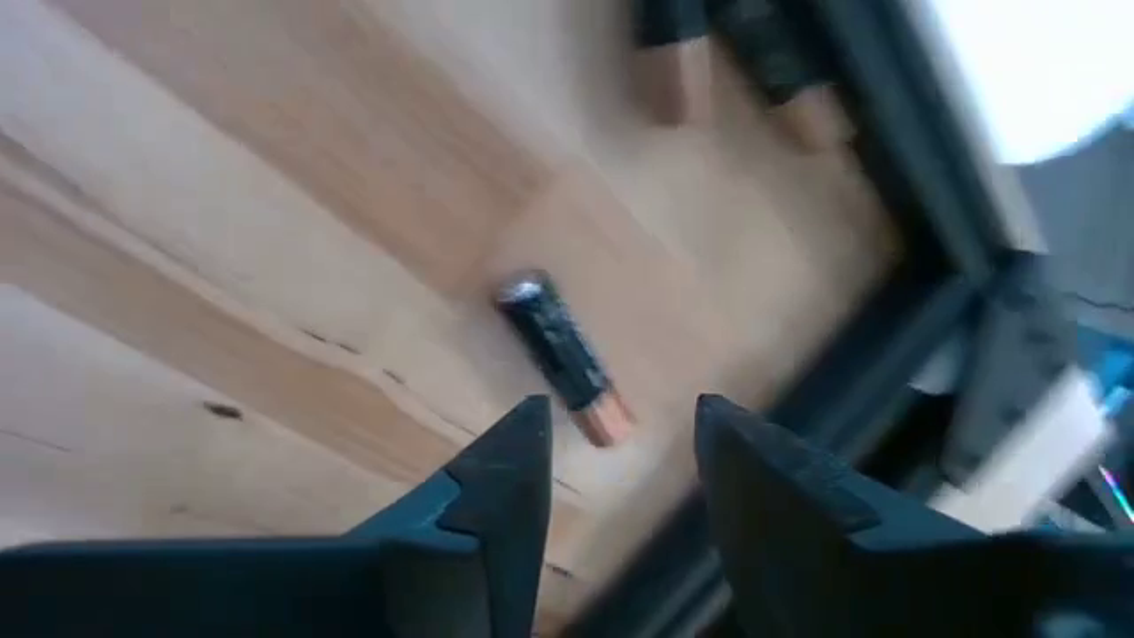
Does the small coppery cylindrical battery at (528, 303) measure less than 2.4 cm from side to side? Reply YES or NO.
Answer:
YES
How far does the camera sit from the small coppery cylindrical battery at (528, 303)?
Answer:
12.9 cm
